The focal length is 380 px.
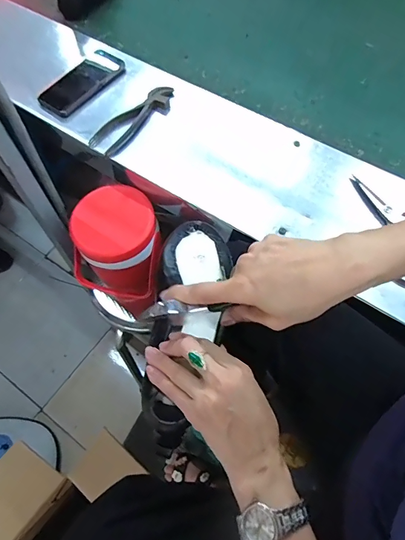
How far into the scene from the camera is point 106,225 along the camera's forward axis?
2.078 feet

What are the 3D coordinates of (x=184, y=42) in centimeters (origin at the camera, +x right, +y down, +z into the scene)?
(-4.0, -49.3, 82.9)

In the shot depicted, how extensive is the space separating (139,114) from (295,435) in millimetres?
597

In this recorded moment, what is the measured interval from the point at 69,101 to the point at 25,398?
0.94 meters

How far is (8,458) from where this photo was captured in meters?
0.88

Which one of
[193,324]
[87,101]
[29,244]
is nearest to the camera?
[193,324]

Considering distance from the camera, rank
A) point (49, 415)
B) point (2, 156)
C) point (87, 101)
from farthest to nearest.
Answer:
point (49, 415)
point (87, 101)
point (2, 156)

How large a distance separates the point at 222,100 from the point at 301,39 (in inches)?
10.73

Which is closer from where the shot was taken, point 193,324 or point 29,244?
point 193,324

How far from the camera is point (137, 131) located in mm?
684

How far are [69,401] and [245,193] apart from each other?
0.95 meters

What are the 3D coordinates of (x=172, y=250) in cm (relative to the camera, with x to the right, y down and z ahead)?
(-3.4, -2.2, 43.7)

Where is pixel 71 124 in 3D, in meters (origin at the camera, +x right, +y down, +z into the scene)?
(-0.243, -0.269, 0.706)

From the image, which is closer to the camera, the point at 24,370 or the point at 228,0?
the point at 228,0

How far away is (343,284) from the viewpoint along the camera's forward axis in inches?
11.36

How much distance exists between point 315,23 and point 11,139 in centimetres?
70.8

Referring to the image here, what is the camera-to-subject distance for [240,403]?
12.24 inches

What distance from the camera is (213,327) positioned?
0.39 m

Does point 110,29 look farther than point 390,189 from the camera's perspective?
Yes

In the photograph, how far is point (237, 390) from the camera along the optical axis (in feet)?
1.02

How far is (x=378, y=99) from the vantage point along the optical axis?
29.19 inches

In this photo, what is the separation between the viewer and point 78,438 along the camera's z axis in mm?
1174

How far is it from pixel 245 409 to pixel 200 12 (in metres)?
0.90
